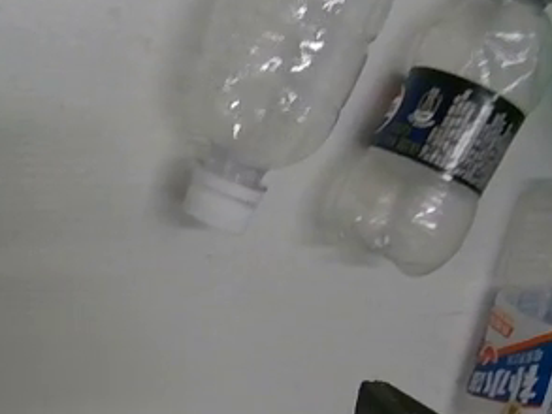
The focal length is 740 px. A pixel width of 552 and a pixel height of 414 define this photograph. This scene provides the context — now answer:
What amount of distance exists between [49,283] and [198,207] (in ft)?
0.253

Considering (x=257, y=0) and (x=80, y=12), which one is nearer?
(x=80, y=12)

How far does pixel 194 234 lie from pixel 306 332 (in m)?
0.097

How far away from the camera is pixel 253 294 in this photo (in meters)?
0.390

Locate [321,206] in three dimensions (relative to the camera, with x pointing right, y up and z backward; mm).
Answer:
(22, 0, -391)

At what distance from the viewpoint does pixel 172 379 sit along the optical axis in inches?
15.07

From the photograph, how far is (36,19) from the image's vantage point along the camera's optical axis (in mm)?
295

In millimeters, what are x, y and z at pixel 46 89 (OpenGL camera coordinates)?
(-95, 49, -305)

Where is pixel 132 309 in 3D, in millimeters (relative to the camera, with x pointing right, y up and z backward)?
(-70, -50, -357)

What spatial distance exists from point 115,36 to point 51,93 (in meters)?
0.035

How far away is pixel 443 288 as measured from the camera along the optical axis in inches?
17.90

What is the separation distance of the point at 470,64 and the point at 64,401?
0.250 m

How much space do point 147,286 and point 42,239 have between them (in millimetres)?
59

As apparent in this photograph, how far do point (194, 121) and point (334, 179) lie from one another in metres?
0.086

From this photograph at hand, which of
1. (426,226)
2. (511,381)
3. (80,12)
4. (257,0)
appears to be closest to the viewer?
(80,12)

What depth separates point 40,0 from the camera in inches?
11.56

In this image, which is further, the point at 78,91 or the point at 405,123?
the point at 405,123

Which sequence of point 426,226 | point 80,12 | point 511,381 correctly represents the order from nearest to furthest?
point 80,12 → point 426,226 → point 511,381

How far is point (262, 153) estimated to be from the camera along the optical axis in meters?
0.343

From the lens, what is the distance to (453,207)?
360 millimetres

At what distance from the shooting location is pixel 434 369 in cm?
47.6

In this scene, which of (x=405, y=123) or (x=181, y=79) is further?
(x=405, y=123)

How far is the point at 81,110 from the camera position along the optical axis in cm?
31.5
